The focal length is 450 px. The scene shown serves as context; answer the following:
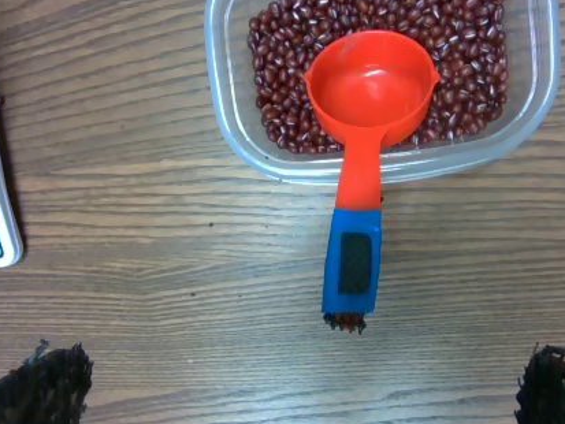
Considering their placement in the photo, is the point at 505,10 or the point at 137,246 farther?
the point at 137,246

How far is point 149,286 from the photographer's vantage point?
0.32m

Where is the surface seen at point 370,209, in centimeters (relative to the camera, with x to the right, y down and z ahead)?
(3.9, -0.1, 19.5)

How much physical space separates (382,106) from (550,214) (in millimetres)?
126

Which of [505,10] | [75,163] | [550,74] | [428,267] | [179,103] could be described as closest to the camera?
[550,74]

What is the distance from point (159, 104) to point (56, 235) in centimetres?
12.3

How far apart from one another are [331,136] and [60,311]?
245 mm

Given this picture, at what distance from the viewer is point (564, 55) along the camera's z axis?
0.25 meters

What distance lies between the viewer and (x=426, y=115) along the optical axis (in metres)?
0.23

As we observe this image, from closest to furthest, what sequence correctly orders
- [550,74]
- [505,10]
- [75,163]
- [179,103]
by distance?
[550,74]
[505,10]
[179,103]
[75,163]

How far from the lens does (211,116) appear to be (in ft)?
0.97

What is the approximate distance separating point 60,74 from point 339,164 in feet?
0.72

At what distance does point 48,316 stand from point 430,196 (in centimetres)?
28.7

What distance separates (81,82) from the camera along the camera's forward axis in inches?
12.27

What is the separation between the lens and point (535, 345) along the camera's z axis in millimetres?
271

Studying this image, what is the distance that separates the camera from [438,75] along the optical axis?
0.22 m

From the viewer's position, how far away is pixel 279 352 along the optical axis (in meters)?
0.31

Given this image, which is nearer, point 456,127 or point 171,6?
point 456,127

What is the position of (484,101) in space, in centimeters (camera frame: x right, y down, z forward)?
(10.5, -5.7, 22.4)

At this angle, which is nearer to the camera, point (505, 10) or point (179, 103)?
point (505, 10)

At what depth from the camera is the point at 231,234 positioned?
303mm

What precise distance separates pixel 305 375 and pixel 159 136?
191 millimetres

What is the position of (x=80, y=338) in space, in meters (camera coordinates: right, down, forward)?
(-0.149, 0.093, 0.336)
